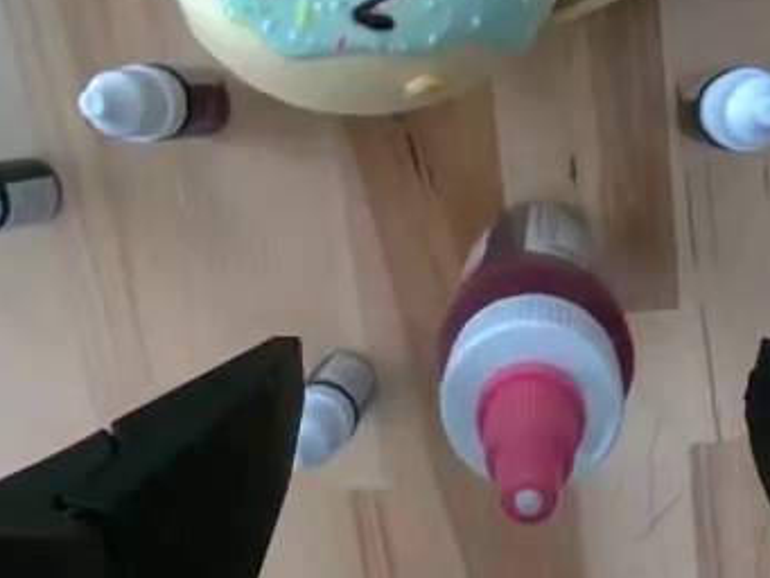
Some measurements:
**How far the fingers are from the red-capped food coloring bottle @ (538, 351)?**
Around 0.01 m.

